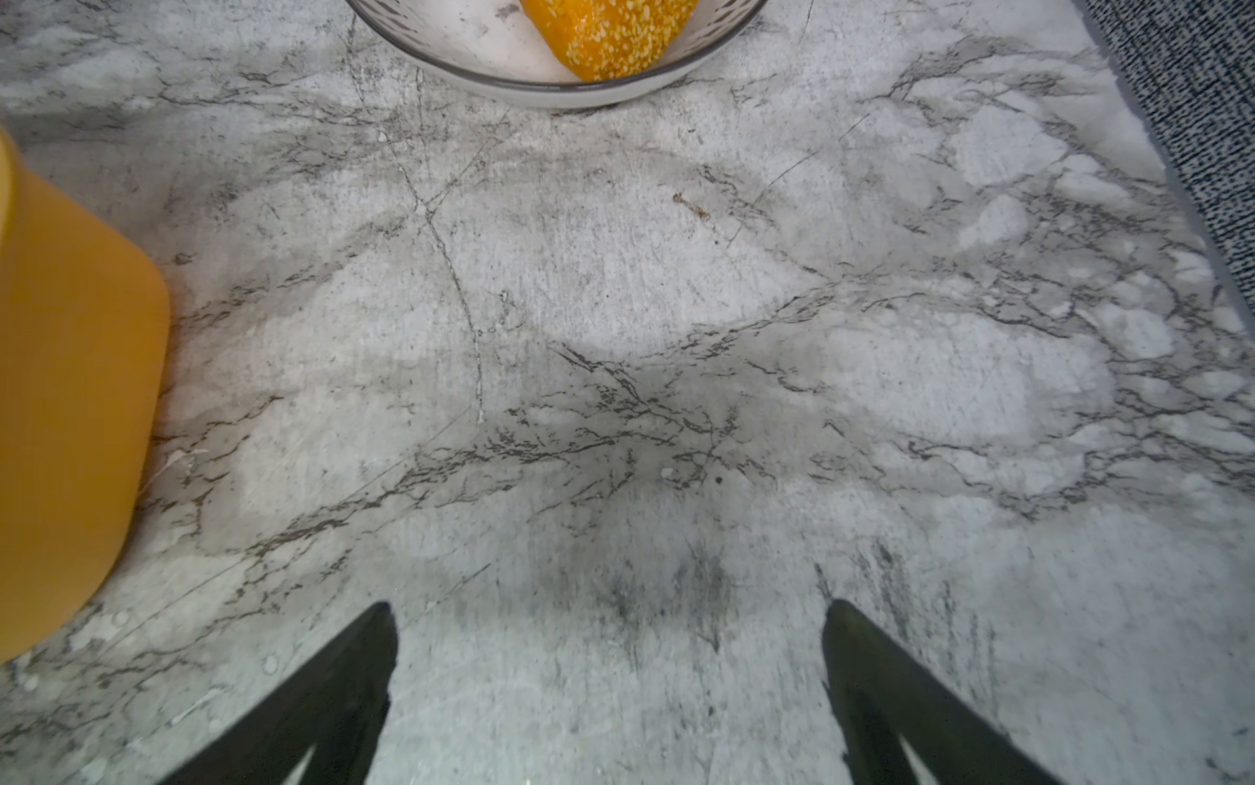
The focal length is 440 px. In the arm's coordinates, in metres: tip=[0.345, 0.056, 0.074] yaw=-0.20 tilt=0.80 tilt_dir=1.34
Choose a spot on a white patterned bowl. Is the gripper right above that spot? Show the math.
White patterned bowl: pixel (472, 42)
Where the gripper would land: (608, 600)
Error right in the image ≈ -0.067 m
Error up in the image ≈ 0.231 m
Image right, in the arm's axes = (cos(yaw), sin(yaw)) = (cos(-0.20), sin(-0.20)) = (0.980, -0.199)
Image up, in the arm's axes = (-sin(yaw), cos(yaw)) = (0.199, 0.980)
Move = error right × image right + error up × image up = -0.067 × (0.980, -0.199) + 0.231 × (0.199, 0.980) = (-0.020, 0.240) m
Target = tip + move = (0.345, 0.056) + (-0.020, 0.240) = (0.325, 0.296) m
Length of the move = √((-0.020)² + 0.240²) = 0.241 m
Lined up (within 0.02 m)? 0.241 ≥ 0.02, so no
